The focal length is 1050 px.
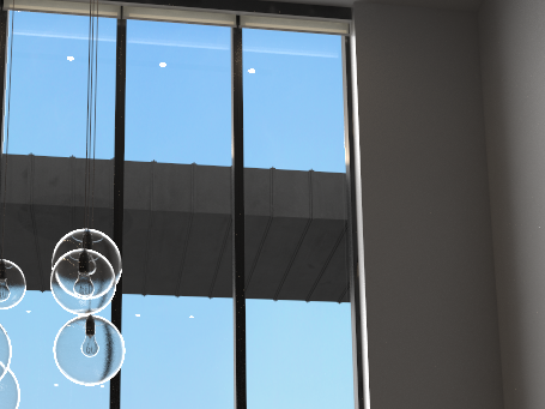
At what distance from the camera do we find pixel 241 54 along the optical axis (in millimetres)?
8192

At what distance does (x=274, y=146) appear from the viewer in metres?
8.04

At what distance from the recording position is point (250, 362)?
23.9 feet

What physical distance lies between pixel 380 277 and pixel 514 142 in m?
1.28

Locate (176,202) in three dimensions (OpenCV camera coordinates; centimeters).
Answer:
(-69, -1, 772)

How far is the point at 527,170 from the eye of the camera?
23.5ft

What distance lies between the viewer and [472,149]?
7.97 m

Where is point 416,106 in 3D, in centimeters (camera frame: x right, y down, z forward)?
(105, -70, 805)

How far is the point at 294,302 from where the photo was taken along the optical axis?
7.53 m

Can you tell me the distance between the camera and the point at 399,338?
7.24m

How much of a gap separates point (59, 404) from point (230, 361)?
1216 millimetres

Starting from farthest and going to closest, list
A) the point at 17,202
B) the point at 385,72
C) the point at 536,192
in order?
1. the point at 385,72
2. the point at 17,202
3. the point at 536,192

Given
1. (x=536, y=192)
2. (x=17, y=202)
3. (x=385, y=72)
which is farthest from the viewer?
(x=385, y=72)

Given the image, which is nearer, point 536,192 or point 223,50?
point 536,192

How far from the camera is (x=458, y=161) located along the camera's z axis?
26.0 ft

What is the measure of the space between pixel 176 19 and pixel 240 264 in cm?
194

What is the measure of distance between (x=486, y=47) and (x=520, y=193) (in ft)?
4.65

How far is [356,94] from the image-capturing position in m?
8.05

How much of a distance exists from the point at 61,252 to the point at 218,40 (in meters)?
5.24

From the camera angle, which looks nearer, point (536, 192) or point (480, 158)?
point (536, 192)

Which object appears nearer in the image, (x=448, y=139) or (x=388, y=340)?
(x=388, y=340)

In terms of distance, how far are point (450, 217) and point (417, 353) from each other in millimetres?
1069

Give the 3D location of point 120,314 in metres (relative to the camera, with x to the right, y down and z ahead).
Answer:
(-1.04, 0.74, 7.18)
